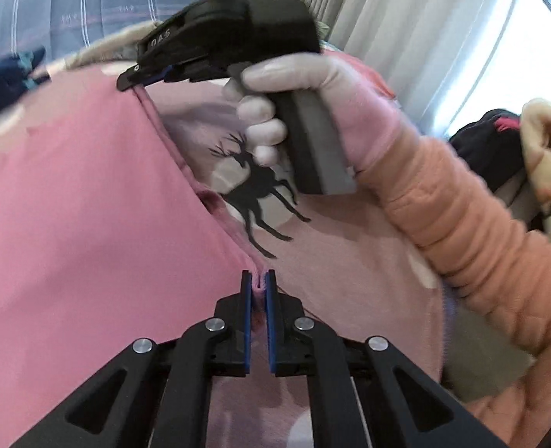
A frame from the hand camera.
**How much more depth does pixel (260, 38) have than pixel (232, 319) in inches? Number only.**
0.8

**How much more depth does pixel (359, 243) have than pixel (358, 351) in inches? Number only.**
4.7

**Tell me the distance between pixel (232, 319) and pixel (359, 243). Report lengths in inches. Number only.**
5.4

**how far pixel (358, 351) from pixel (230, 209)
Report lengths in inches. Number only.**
5.1

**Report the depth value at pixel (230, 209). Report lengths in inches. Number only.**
6.7

